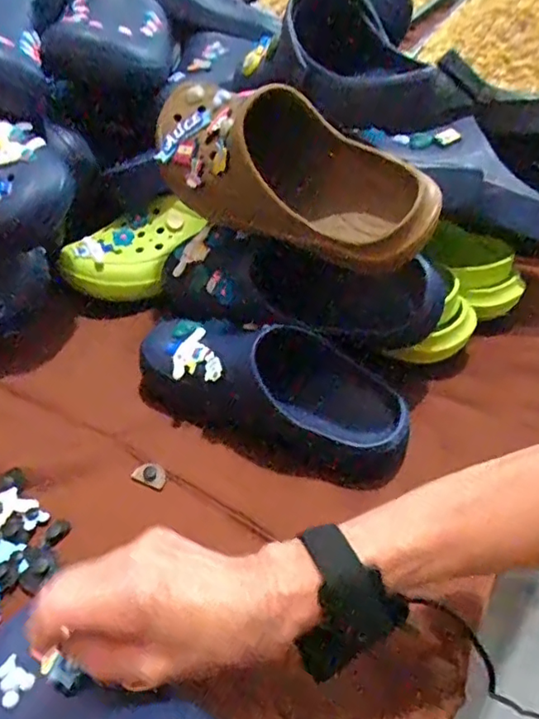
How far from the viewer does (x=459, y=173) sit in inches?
23.15

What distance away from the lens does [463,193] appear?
2.032 ft

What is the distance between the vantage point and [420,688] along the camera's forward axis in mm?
369

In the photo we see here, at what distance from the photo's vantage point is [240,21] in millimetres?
767

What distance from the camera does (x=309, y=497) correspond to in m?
0.49

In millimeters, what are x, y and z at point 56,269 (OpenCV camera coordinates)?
(-238, -101, 631)

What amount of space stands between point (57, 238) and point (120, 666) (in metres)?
0.46

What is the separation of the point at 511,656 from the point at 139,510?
2.406ft

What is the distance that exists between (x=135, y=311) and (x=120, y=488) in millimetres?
250

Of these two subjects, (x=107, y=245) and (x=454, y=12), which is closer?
(x=107, y=245)

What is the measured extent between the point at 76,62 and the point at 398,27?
0.35m

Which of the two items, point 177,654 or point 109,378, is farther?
point 109,378

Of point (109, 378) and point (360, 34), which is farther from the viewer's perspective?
point (109, 378)

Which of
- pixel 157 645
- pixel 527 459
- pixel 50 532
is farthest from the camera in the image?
pixel 50 532

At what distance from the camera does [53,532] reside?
46.0cm

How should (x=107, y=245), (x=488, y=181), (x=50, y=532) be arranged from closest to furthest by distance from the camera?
(x=50, y=532) → (x=488, y=181) → (x=107, y=245)

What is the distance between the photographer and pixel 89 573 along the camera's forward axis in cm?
29.5

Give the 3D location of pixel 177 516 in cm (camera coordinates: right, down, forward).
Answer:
(-7.6, 13.0, 46.8)

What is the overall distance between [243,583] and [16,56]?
0.55m

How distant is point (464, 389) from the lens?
564mm

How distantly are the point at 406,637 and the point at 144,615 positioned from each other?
201 mm

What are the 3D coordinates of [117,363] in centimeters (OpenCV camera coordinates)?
(-18.4, 0.5, 68.6)

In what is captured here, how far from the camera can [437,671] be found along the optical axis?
14.87 inches
